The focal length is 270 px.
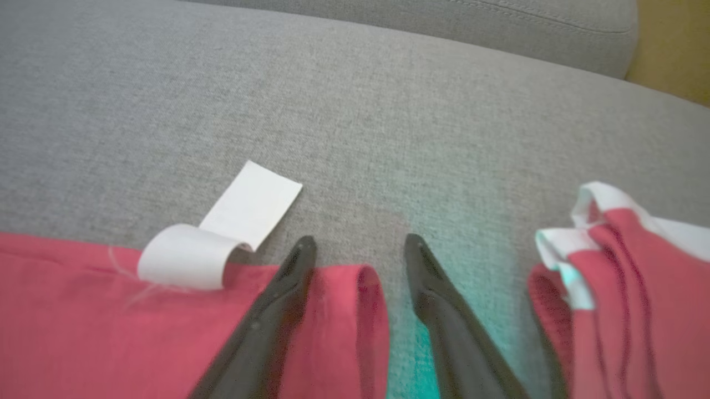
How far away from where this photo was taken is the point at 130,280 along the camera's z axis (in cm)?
8.5

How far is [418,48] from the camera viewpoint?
16.9cm

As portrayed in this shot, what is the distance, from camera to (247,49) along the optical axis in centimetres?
14.9

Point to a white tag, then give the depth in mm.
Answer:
(253,203), 104 mm

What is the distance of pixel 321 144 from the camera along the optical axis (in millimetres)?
120

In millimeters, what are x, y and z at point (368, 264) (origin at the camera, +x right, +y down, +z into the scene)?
(4, 14, 92)

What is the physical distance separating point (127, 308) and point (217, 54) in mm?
132

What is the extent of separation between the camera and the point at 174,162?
10.9 centimetres

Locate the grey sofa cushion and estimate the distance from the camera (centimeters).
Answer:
(389, 83), 14.4 centimeters

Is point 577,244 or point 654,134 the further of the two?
point 654,134

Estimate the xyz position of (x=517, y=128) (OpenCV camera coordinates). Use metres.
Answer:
(0.083, -0.047, 0.138)

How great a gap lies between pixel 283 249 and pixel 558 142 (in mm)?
144

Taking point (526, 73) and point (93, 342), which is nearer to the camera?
point (93, 342)

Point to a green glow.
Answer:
(444,221)

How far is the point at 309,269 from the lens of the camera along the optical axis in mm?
90

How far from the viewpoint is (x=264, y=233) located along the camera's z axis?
99 mm

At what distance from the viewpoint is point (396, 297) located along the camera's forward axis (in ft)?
0.310

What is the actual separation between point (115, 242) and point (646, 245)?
171 mm

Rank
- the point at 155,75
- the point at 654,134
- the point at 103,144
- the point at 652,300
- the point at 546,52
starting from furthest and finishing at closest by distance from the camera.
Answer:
the point at 546,52, the point at 654,134, the point at 155,75, the point at 103,144, the point at 652,300

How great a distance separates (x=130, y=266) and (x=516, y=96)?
0.196 meters
